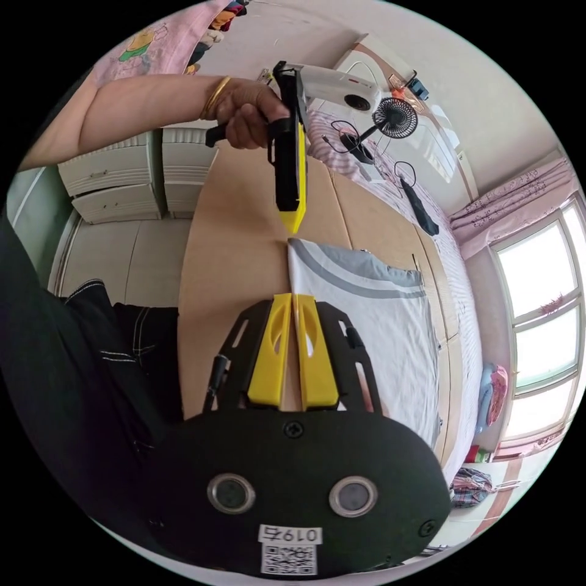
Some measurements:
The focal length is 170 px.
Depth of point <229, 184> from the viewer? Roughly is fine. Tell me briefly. The depth is 11 inches.
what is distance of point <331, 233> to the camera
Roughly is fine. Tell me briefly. It's 14 inches away.
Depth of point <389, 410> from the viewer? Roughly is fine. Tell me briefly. Looks like 11 inches.
